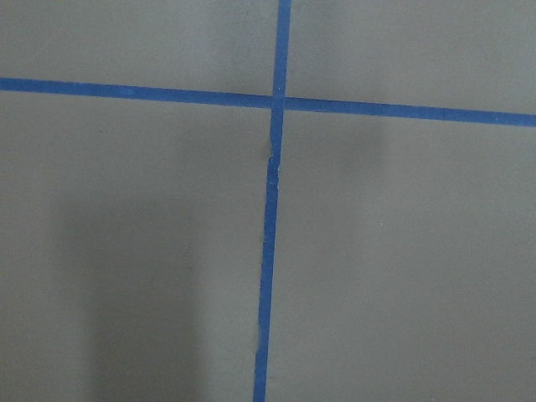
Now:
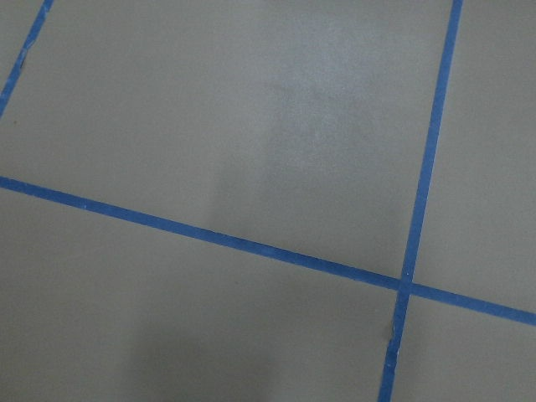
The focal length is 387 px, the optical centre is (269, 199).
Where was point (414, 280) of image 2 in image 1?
[286, 95]
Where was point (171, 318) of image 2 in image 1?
[40, 180]
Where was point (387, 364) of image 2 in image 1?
[269, 182]
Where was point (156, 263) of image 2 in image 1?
[8, 127]
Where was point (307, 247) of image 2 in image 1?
[169, 80]
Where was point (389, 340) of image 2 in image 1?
[268, 159]
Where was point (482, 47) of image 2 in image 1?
out of view
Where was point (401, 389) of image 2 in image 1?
[286, 202]
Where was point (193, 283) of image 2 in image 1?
[55, 140]
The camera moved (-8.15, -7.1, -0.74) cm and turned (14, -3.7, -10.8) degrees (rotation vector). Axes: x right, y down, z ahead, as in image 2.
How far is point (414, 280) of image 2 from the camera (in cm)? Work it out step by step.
Match in image 1: (286, 95)
Lens distortion: small
With the camera's turn undone = (286, 95) rotated by (-14, 3.7, 10.8) degrees = (320, 198)
Disparity in x = 320 - 414 = -94 px
Pixels from centre = 320 - 269 = 51 px
Depth = (focal length * move right - pixels from centre * move ahead) / disparity = (387 * (-8.15) - 51 * (-0.74)) / (-94) = (-3154.05 - (-37.74)) / (-94) = -3116.31 / (-94) = 33.2 cm
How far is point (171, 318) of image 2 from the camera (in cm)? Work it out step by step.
Match in image 1: (40, 180)
Lens distortion: small
With the camera's turn undone = (40, 180) rotated by (-14, 3.7, 10.8) degrees = (70, 234)
Disparity in x = 70 - 171 = -101 px
Pixels from centre = 70 - 269 = -199 px
Depth = (focal length * move right - pixels from centre * move ahead) / disparity = (387 * (-8.15) - (-199) * (-0.74)) / (-101) = (-3154.05 - 147.26) / (-101) = -3301.31 / (-101) = 32.7 cm
